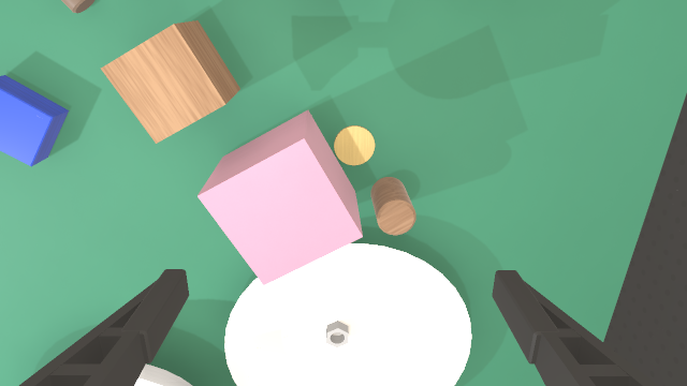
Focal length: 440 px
Input: Give the depth of the nut at pixel (337, 339) relative to the camera. Report lengths in cm. Roughly is fine. Leave out the unit.
Output: 33
Input: Give the depth of the plate at pixel (377, 311) relative to the camera. Report lengths in cm. Roughly is fine. Leave out the unit.
Output: 33
Input: Give the depth of pixel (415, 144) relative to the camera. Report lengths in cm. Roughly is fine. Leave out the unit.
Output: 28
Input: Give the depth of the coin at pixel (354, 145) relative to the camera. Report lengths in cm. Roughly is fine. Leave out the unit.
Output: 28
Input: Give the depth of the cylinder at pixel (392, 206) relative to the camera. Report lengths in cm. Roughly is fine. Leave out the unit.
Output: 25
Input: Give the depth of the block at pixel (172, 79) relative to the camera. Report lengths in cm. Roughly is fine. Leave out the unit.
Output: 22
Input: distance from the cube at pixel (283, 199) to pixel (463, 10) (cm)? Roughly is fine. Leave out the unit.
Output: 15
